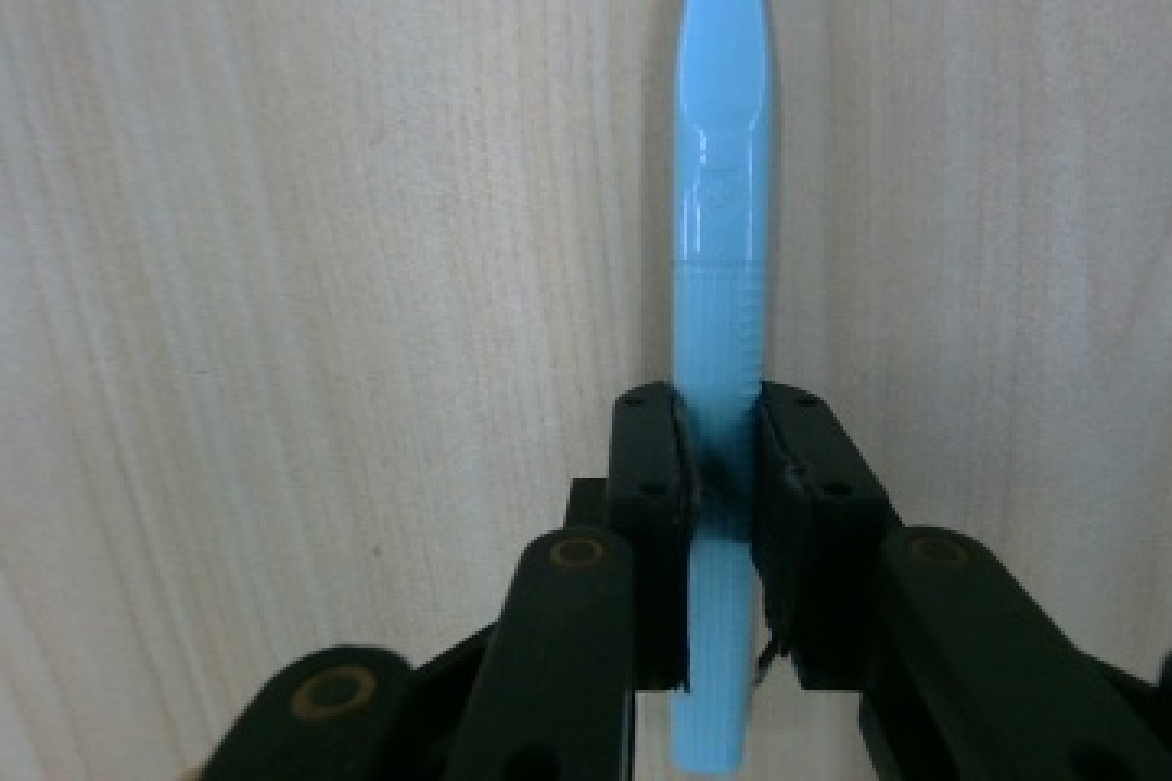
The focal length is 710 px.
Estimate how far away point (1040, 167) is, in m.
0.10
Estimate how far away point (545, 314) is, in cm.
10.8
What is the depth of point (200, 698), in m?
0.13
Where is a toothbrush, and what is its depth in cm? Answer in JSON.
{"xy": [721, 50], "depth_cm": 7.8}
